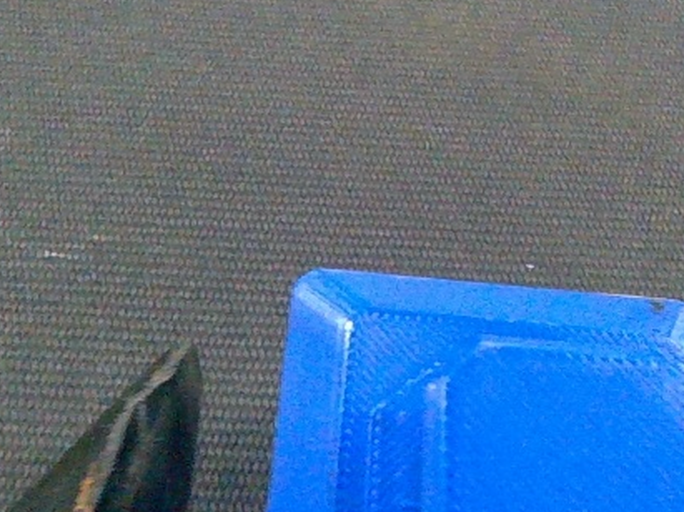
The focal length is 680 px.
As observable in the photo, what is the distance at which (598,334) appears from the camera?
72mm

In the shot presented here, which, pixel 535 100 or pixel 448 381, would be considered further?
pixel 535 100

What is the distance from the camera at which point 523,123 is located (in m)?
0.169

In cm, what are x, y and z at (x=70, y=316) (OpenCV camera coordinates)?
(-5.7, 1.3, 14.1)

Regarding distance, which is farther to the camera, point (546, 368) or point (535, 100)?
point (535, 100)

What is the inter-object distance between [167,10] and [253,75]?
0.113 feet

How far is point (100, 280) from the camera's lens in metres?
0.145

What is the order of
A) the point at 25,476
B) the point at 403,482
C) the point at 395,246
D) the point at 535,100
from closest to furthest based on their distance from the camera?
the point at 403,482
the point at 25,476
the point at 395,246
the point at 535,100

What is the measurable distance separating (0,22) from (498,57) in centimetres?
13.5

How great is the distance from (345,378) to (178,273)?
86mm

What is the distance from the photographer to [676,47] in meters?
0.185

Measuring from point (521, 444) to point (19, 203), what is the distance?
129mm

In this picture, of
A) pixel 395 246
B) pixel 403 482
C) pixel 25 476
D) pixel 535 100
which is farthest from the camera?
pixel 535 100

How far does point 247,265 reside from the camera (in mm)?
148

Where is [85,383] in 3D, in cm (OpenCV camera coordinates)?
(-5.1, 2.5, 13.4)

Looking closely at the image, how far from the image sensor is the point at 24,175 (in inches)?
6.15

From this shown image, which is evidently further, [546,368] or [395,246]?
[395,246]

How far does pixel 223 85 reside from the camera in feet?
0.562

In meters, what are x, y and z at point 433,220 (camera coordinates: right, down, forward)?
(0.021, -0.008, 0.155)

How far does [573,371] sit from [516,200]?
9.3cm

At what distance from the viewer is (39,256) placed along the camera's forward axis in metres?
0.147

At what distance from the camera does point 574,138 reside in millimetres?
167
